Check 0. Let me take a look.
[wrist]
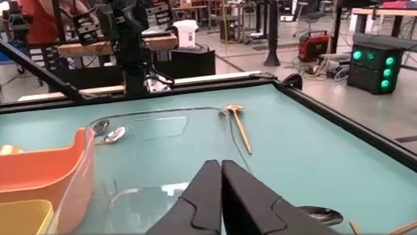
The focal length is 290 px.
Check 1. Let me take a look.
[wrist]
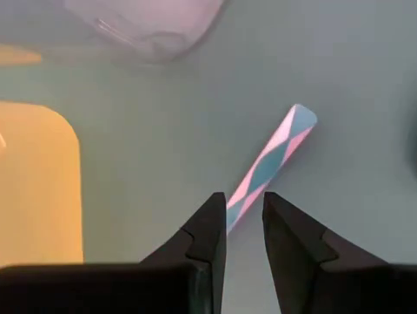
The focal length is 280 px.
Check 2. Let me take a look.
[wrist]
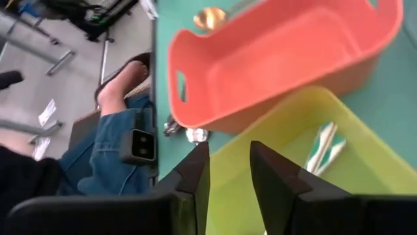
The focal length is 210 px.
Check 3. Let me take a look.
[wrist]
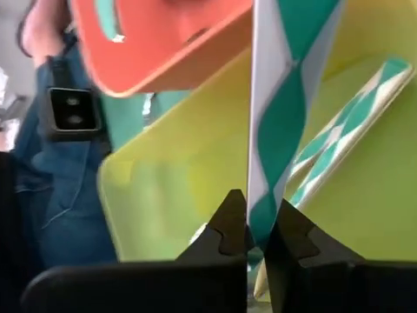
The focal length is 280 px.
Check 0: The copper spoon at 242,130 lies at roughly 0.55 m from the camera.
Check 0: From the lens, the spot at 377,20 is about 3.68 m away.
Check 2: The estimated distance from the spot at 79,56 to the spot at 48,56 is 0.57 m.
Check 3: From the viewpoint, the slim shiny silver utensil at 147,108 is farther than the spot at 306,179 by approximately 0.11 m.
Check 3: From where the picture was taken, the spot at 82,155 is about 0.34 m away.
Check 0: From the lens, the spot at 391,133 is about 2.47 m away.
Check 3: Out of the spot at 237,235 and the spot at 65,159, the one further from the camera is the spot at 65,159.
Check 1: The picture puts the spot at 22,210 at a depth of 0.15 m.
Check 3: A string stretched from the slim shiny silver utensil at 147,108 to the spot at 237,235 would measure 0.20 m.
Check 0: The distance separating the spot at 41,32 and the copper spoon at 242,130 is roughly 1.90 m.
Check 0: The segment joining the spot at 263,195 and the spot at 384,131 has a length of 2.82 m.
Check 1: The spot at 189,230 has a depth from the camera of 0.07 m.
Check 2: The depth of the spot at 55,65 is 2.67 m.
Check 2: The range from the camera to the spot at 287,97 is 0.17 m.
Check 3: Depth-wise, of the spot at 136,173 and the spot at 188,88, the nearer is the spot at 188,88.
